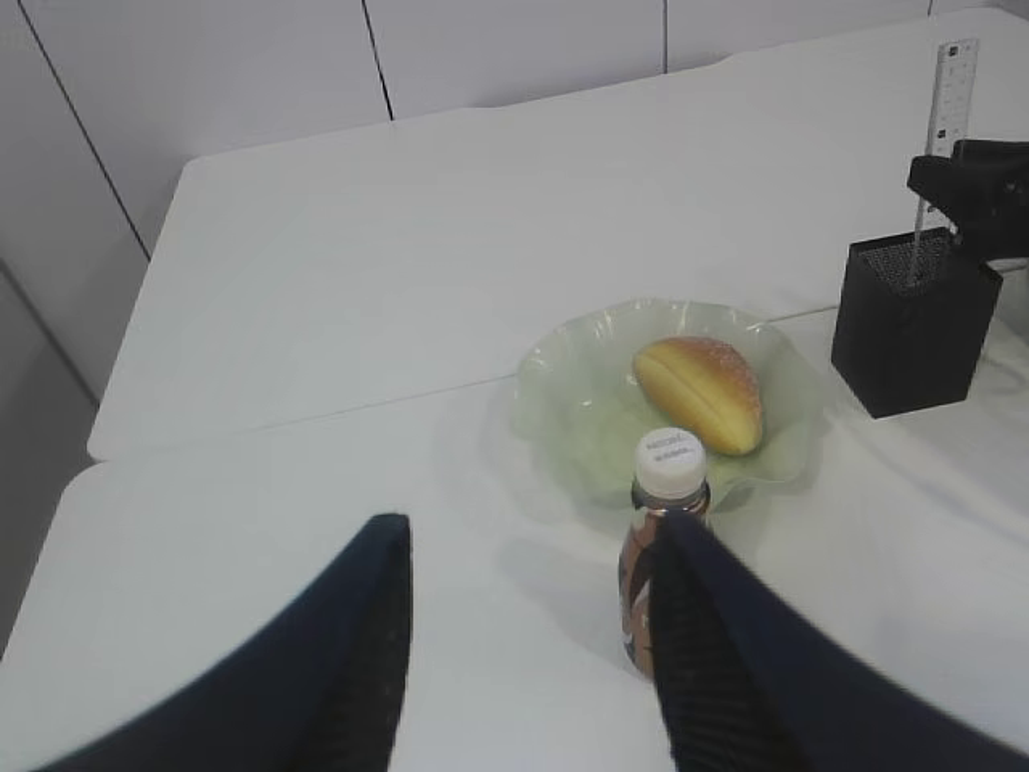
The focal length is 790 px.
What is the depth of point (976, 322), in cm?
52.6
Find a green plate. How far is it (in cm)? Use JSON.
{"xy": [581, 409], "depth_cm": 60.7}
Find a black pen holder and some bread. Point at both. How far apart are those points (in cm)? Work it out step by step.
Black pen holder: pixel (912, 325), depth ≈ 52.2 cm
Bread: pixel (695, 378), depth ≈ 55.0 cm
Gap across the image ≈ 14.0 cm
Depth gap = 55.0 - 52.2 = 2.8 cm
Distance = sqrt(gap across the image^2 + depth gap^2) = sqrt(14.0^2 + 2.8^2) = 14.3 cm
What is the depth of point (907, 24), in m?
1.111
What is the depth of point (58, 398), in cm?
128.1
